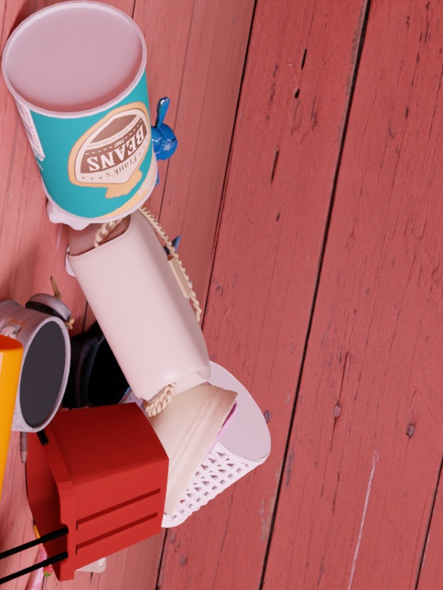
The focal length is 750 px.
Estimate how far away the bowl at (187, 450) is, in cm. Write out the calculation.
Edge pixels: (231, 390), (163, 513)
Real size ~ 15.3 cm
Size in the image = sqrt((231 - 163)**2 + (513 - 390)**2) = 141 px
Depth = focal length * real size / size in the image = 750 * 15.3 / 141 = 81.4 cm
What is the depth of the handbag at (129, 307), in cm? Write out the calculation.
Edge pixels: (80, 238), (167, 405)
Real size ~ 19.5 cm
Size in the image = sqrt((167 - 80)**2 + (405 - 238)**2) = 188 px
Depth = focal length * real size / size in the image = 750 * 19.5 / 188 = 77.8 cm
